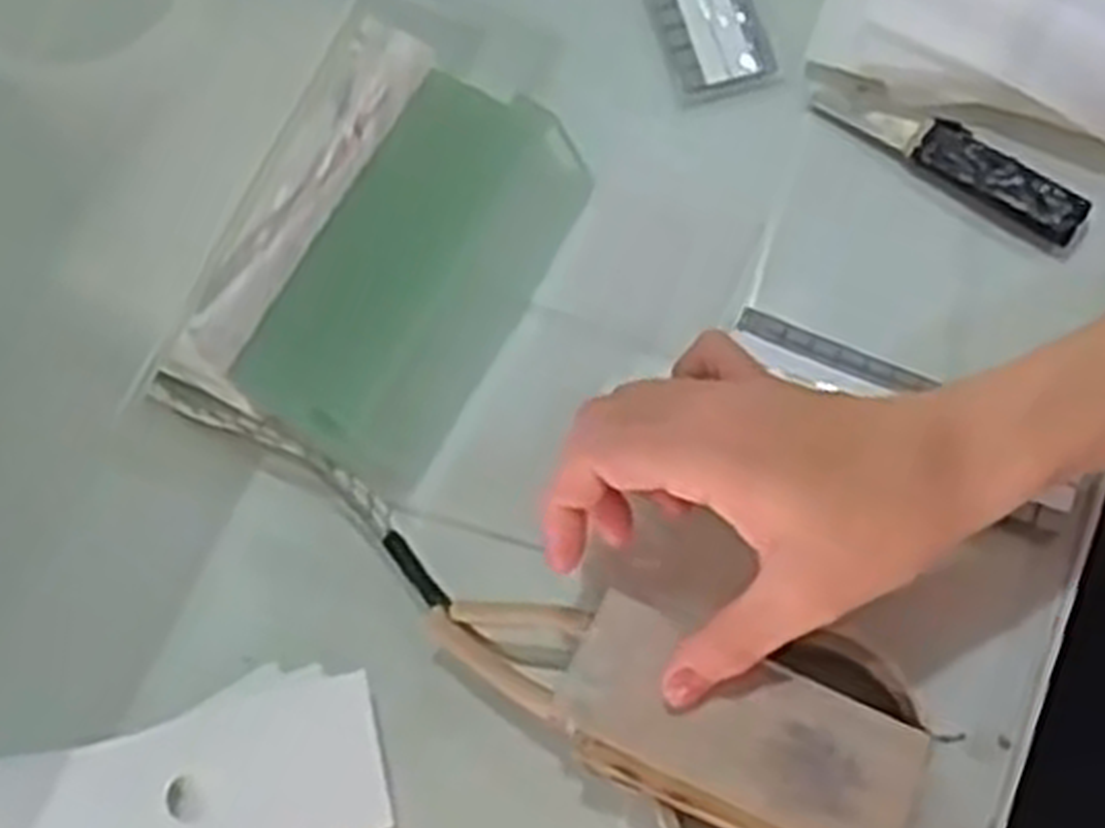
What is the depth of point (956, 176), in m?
0.53
